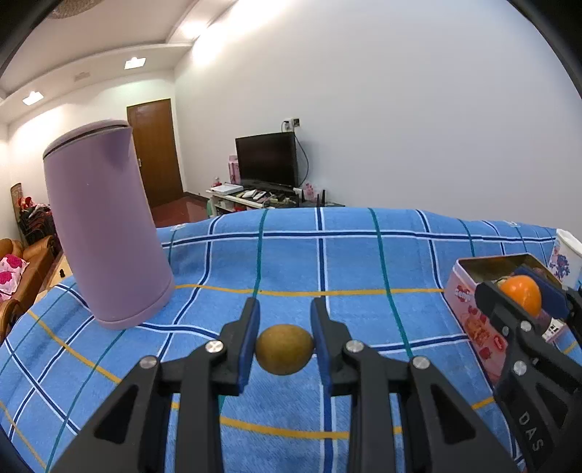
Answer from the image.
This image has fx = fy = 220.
As for the spot at pixel [163, 211] and the spot at pixel [436, 157], the farther away is the spot at pixel [163, 211].
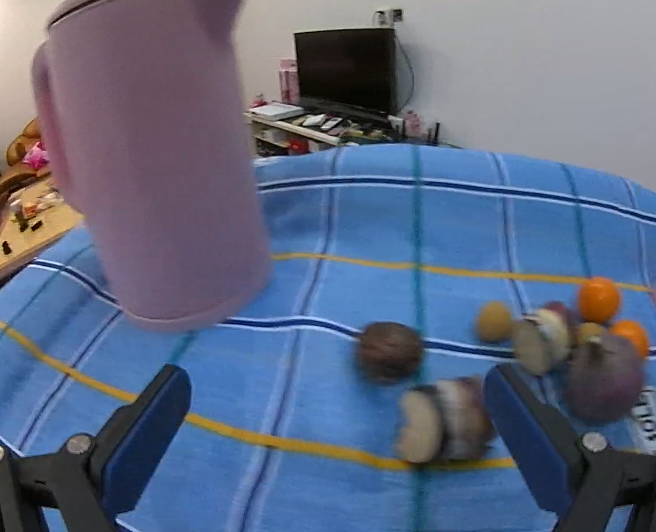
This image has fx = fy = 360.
As for the spot at pixel [266, 313] and the spot at pixel [306, 202], the farther away is the spot at pixel [306, 202].
